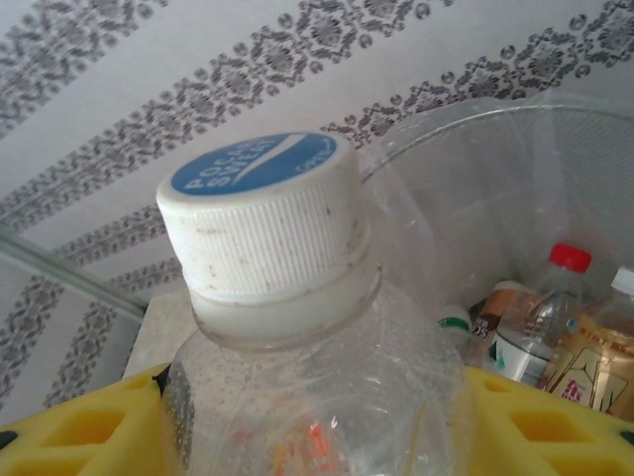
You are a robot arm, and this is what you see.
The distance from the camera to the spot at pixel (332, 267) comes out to 0.071m.
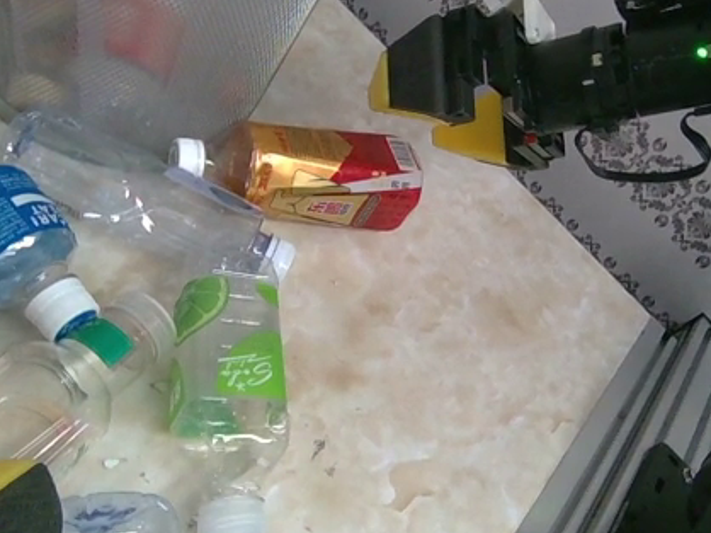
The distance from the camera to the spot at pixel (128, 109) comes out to 0.423m.
